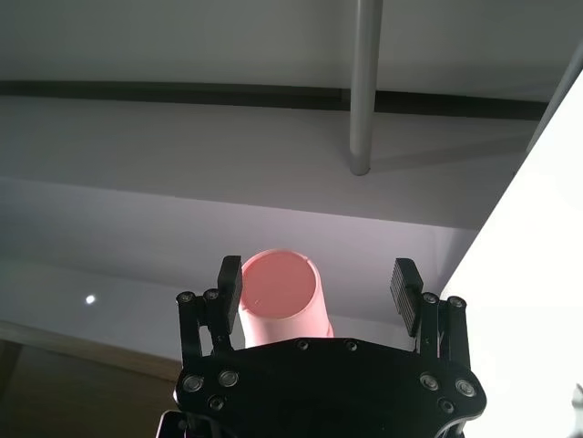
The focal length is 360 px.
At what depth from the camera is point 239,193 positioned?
0.834 meters

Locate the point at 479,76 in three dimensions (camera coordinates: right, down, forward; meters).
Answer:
(0.428, -0.338, 0.820)

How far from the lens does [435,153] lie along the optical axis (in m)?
0.846

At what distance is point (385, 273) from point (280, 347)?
32.13 inches

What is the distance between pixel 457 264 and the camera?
0.808 meters

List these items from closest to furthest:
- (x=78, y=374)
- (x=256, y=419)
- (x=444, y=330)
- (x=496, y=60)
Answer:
(x=256, y=419) → (x=444, y=330) → (x=496, y=60) → (x=78, y=374)

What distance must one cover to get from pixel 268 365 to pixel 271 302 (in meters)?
0.103

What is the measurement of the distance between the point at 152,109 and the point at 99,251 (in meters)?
0.490

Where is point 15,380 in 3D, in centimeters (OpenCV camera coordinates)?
(-95.2, 54.1, 122.0)

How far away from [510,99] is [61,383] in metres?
1.589

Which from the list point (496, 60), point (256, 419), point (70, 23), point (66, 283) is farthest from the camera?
point (66, 283)

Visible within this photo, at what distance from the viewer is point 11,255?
1376mm

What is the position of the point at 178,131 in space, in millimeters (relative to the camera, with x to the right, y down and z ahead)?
(-323, -256, 1009)

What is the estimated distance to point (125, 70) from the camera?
105.6cm

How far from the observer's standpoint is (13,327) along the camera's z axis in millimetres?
1255

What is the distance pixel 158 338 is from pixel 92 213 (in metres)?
0.455

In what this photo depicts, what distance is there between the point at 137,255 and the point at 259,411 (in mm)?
1148

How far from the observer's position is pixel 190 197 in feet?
2.761

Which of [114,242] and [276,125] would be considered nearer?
[276,125]

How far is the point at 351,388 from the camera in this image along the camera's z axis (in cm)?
10.1

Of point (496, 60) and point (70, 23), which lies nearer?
point (496, 60)

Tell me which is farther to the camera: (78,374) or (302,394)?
(78,374)

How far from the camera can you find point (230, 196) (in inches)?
32.71
